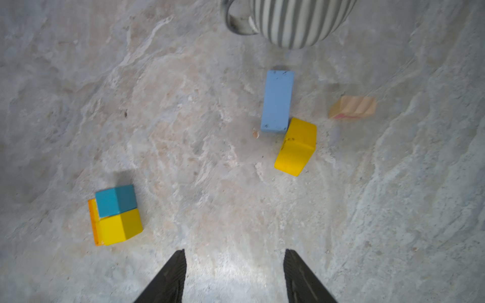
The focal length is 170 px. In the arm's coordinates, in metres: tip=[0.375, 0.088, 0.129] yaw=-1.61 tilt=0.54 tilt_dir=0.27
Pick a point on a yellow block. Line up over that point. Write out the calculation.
Yellow block: at (298, 146)
Where the gripper would land: (249, 212)
Gap right in the image ≈ 0.053 m
Gap up in the image ≈ 0.069 m
Image right, in the arm's axes = (cos(yaw), sin(yaw)) = (cos(-1.61), sin(-1.61)) = (-0.039, -0.999)
Image up, in the arm's axes = (-sin(yaw), cos(yaw)) = (0.999, -0.039)
Move = gap right × image right + gap up × image up = 0.053 × (-0.039, -0.999) + 0.069 × (0.999, -0.039) = (0.067, -0.056) m
Target = tip + move = (0.375, 0.088) + (0.067, -0.056) = (0.442, 0.032) m
Length of the move = √(0.067² + (-0.056)²) = 0.087 m
Already lined up (within 0.02 m)? 0.087 ≥ 0.02, so no
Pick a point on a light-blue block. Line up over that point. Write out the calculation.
Light-blue block: at (275, 119)
Where the gripper would land: (249, 212)
Gap right in the image ≈ 0.031 m
Gap up in the image ≈ 0.099 m
Image right, in the arm's axes = (cos(yaw), sin(yaw)) = (cos(-1.61), sin(-1.61)) = (-0.039, -0.999)
Image up, in the arm's axes = (-sin(yaw), cos(yaw)) = (0.999, -0.039)
Move = gap right × image right + gap up × image up = 0.031 × (-0.039, -0.999) + 0.099 × (0.999, -0.039) = (0.098, -0.035) m
Target = tip + move = (0.375, 0.088) + (0.098, -0.035) = (0.473, 0.053) m
Length of the move = √(0.098² + (-0.035)²) = 0.104 m
Already lined up (within 0.02 m)? 0.104 ≥ 0.02, so no
